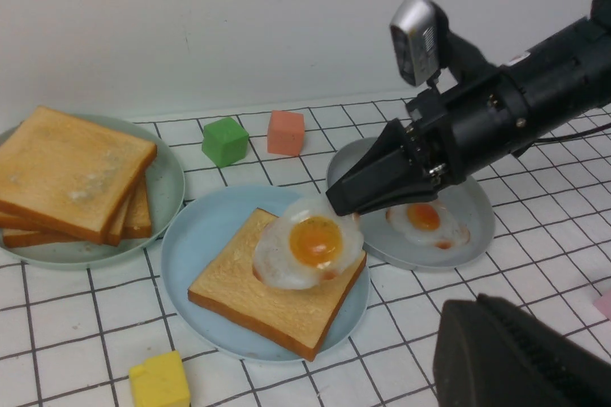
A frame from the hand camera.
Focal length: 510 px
Someone told to hand over the right one of the pink block at column 287, row 128 and the yellow block at column 158, row 383, as seen in this photo, gives the pink block at column 287, row 128. Was that wrong?
Answer:
no
A person stands across from the camera looking straight at it. To that person, is the yellow block at column 158, row 383 on the right or left side of the pink block at column 287, row 128?
Answer:
right
Which side of the frame should the arm head for if it wants to touch the blue plate at column 206, row 224: left or right?
Answer:
left
